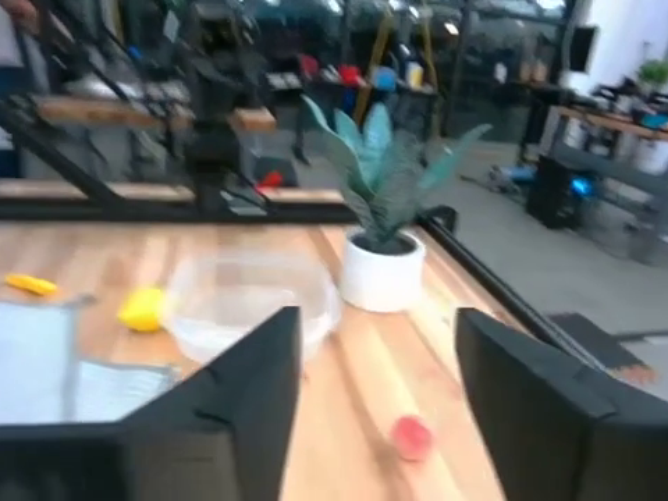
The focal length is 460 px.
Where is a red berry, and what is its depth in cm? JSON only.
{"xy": [409, 436], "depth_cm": 33.9}
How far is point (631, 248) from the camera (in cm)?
323.4
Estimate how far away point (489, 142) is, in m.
5.097
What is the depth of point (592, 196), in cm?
339.6
